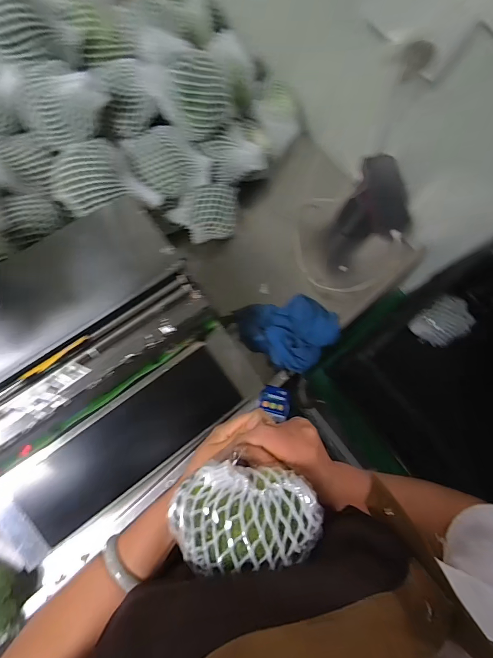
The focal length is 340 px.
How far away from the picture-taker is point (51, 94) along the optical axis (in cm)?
55.4

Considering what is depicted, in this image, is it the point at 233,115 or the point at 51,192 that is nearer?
the point at 51,192

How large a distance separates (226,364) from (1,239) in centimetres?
44.0

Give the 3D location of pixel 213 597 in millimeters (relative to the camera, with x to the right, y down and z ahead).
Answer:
(-22, 182, 227)

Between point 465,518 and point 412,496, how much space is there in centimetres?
5.3

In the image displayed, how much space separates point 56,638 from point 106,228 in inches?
21.53

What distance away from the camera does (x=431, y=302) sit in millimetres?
757

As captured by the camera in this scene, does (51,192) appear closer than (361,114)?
Yes

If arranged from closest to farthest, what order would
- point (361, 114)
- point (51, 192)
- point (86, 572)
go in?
point (86, 572)
point (51, 192)
point (361, 114)

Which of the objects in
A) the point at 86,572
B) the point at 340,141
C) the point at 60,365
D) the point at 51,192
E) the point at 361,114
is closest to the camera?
the point at 86,572

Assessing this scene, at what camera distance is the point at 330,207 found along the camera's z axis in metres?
0.832

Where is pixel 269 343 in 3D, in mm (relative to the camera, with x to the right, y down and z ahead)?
(49, 30, 710)

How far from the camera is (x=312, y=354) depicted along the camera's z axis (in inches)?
28.76

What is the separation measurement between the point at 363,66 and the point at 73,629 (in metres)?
0.937

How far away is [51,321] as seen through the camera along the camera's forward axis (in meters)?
0.585

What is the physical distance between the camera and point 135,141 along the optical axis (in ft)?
2.148

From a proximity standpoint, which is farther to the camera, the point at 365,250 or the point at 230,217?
the point at 365,250

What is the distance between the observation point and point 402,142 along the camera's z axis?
2.522 ft

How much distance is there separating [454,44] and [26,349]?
2.637 feet

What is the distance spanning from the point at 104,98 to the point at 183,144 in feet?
0.466

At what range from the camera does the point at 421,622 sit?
0.642 ft

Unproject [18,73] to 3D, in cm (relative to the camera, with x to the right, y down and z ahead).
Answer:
(-35.9, -40.1, 55.7)

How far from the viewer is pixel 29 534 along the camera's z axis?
1.799ft
